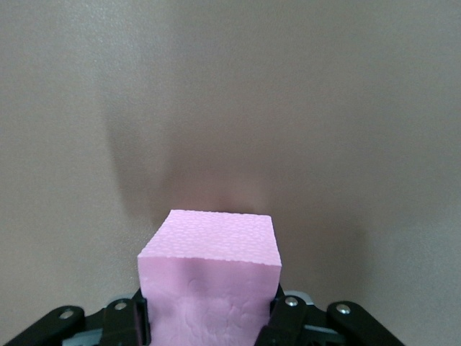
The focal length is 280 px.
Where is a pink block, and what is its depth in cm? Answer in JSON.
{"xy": [210, 266], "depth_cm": 11.4}
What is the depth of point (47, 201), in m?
0.161
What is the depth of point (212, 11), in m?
0.145
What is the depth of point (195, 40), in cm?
14.7
